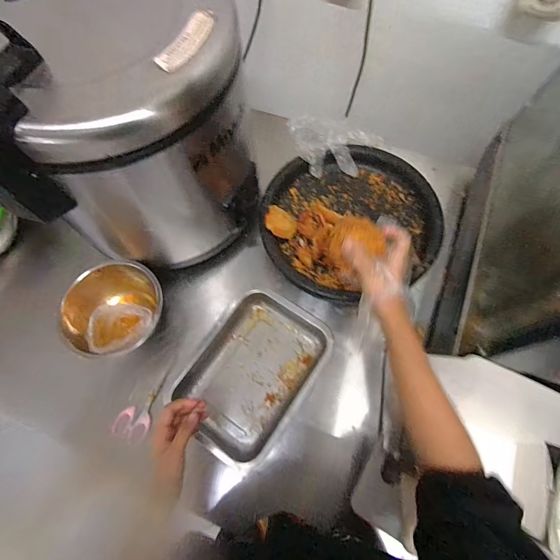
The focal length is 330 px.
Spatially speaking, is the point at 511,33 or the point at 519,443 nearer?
the point at 519,443

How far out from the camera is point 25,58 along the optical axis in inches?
13.87

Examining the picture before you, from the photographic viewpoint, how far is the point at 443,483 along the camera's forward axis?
0.431m

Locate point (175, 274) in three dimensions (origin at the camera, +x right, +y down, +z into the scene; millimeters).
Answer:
(-205, -11, 649)

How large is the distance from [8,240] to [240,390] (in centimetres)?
54.6

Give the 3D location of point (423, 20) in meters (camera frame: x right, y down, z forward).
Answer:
(0.281, -0.506, 0.650)

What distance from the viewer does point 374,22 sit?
0.690 metres

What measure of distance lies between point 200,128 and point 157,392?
16.93 inches

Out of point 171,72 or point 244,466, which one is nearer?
point 171,72

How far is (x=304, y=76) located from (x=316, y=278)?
598mm

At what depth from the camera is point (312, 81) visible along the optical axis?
87.6cm

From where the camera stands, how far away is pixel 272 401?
56.5 centimetres

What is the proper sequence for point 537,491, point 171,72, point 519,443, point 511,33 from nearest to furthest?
point 171,72, point 537,491, point 519,443, point 511,33

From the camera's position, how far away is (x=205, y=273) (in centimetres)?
66.6

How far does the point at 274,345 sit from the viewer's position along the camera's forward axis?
1.968ft

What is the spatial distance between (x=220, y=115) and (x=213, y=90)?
3.5 cm

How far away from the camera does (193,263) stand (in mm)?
640

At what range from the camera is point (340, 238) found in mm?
445

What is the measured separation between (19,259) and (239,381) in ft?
1.845

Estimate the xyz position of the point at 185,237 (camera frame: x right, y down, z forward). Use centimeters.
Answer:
(-17.3, -7.9, 61.0)

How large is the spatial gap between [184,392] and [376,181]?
0.537m

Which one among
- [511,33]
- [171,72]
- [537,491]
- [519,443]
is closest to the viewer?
[171,72]
